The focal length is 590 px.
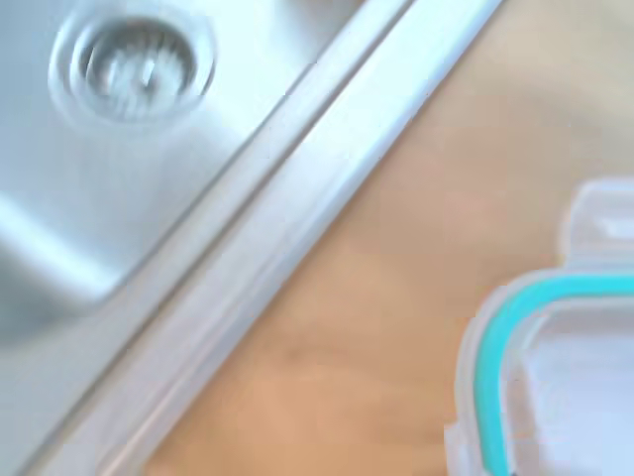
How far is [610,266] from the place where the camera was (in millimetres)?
213

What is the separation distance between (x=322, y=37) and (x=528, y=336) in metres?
0.14

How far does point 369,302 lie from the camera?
212 mm

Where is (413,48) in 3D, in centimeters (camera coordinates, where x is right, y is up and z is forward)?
(3.4, 7.4, 23.0)

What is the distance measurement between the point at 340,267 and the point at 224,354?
0.168 ft

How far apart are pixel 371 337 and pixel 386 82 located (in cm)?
9.7

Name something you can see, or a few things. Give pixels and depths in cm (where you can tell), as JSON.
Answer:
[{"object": "wooden counter", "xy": [375, 298], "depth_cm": 21.3}, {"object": "steel sink", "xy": [128, 179]}]

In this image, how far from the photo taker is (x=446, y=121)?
228 mm

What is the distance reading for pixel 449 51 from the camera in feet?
0.74

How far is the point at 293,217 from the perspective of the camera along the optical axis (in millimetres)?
220

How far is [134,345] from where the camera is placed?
21.1cm

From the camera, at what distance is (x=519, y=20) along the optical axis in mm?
238

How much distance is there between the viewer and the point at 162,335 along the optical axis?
8.28 inches

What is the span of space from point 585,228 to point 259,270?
0.12 metres

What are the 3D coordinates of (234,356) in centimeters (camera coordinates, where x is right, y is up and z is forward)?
(-3.2, -4.0, 20.8)
